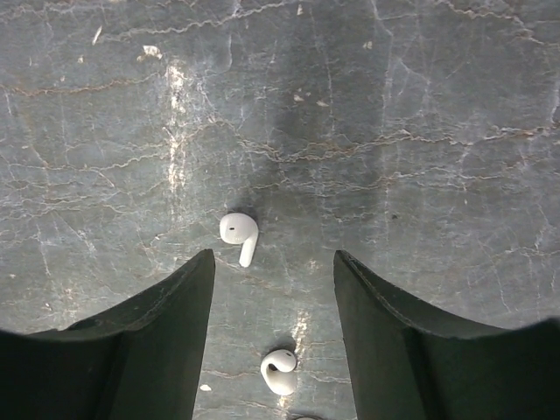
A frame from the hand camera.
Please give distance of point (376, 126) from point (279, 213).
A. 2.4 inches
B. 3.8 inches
A.
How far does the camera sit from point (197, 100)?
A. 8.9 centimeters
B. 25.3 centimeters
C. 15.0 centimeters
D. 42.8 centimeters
C.
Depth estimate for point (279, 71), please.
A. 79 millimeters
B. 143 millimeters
B.
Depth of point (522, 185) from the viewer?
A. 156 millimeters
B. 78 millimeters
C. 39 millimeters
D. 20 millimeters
A.
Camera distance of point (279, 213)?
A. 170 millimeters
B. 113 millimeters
A.
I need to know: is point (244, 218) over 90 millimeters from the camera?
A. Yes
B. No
A.
